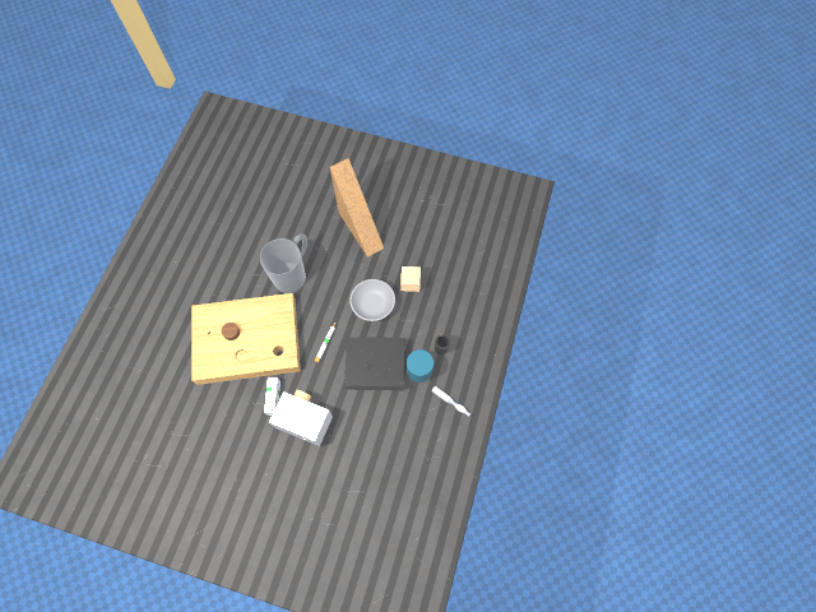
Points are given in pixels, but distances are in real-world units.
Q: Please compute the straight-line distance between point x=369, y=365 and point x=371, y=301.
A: 5.7 in.
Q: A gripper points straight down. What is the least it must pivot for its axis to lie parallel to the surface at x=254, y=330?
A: 90°.
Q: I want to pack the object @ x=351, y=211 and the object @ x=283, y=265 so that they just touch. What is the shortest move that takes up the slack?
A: 3.8 in.
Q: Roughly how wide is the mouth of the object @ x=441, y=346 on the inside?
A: 0.9 in.
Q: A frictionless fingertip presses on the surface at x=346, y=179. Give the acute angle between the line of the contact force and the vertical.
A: 54°.
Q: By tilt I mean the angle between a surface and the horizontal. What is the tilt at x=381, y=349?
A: 0°.
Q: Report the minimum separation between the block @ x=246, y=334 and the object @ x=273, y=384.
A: 0.5 in.
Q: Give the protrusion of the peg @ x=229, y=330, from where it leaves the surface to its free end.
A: 0.6 in.
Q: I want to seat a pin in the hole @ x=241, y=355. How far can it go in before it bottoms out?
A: 0.3 in.
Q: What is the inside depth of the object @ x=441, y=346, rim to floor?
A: 1.4 in.
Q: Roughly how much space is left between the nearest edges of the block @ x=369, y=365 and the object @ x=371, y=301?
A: 1.4 in.
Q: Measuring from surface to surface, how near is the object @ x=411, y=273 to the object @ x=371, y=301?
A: 0.7 in.
